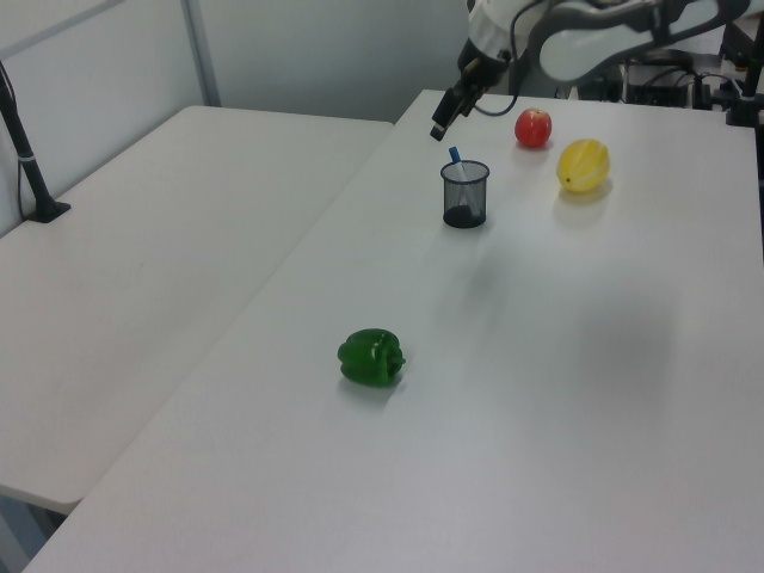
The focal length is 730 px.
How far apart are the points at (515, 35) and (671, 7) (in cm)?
22.1
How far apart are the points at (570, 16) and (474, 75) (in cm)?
20.7
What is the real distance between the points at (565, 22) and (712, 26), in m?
0.168
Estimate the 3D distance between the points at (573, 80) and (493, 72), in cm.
16.5
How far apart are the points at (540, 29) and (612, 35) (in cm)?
9.0
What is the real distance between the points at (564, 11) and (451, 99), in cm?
22.8
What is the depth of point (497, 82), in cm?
108.9
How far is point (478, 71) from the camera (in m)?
1.066
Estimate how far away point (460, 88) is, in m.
1.090
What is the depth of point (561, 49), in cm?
89.9
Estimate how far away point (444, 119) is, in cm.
110.9
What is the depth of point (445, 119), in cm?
110.2
